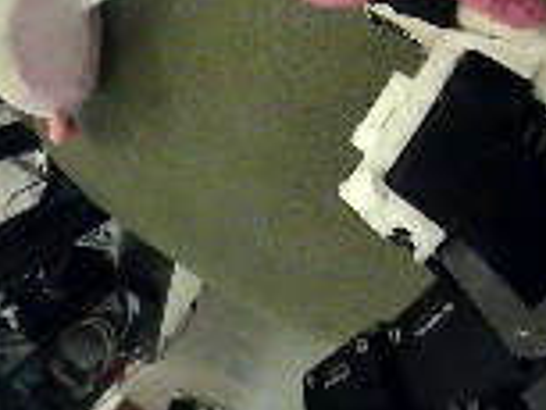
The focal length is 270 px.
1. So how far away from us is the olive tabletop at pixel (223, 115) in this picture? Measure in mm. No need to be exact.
171 mm.
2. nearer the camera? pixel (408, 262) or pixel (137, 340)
Pixel (408, 262).
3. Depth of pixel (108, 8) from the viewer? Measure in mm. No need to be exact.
156 mm.
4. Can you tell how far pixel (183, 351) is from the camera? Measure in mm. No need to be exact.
1425 mm.
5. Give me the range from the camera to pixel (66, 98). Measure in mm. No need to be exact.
145 mm.
